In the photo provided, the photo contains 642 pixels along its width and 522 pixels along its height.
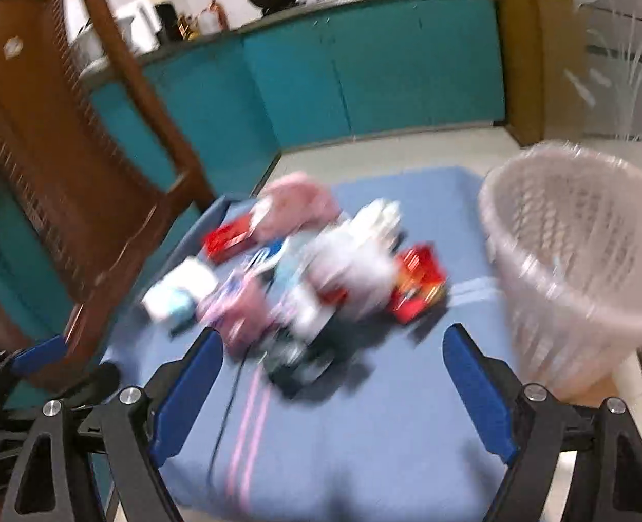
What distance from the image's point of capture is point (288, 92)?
1.460 meters

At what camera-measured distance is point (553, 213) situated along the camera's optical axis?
351mm

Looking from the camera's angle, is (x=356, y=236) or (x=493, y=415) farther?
(x=356, y=236)

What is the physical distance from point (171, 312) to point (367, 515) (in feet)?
0.897

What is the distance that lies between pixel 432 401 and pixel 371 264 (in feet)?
0.367

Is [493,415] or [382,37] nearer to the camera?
[493,415]

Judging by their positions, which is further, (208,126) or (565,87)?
(208,126)

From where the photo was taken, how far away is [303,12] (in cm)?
113.8

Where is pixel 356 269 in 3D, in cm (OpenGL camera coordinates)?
(2.5, -0.6, -22.2)

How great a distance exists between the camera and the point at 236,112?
1.275 metres

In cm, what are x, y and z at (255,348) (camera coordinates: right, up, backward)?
(-6.3, -8.3, -29.1)

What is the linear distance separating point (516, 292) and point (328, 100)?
1.484 metres

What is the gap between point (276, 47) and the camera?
4.230 feet

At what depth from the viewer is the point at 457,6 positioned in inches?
38.79

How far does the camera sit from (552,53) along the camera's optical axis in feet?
2.184

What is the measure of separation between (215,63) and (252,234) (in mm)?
1113

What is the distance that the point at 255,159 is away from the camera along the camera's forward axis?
1445 millimetres
